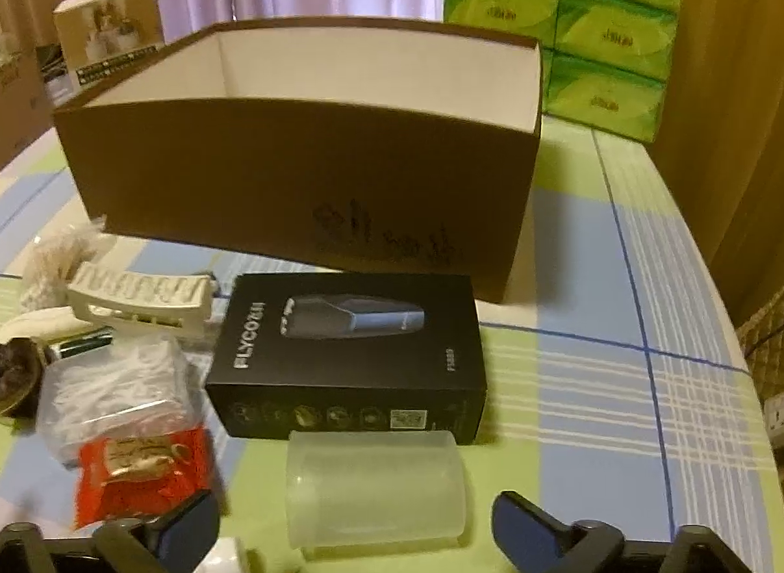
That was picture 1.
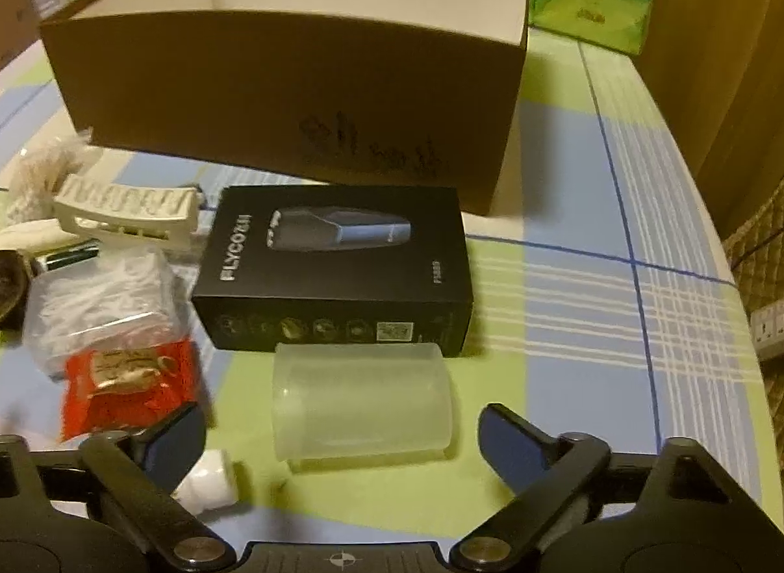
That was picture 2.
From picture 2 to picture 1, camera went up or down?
up
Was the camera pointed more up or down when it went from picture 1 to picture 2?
down
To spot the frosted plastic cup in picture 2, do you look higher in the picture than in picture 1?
yes
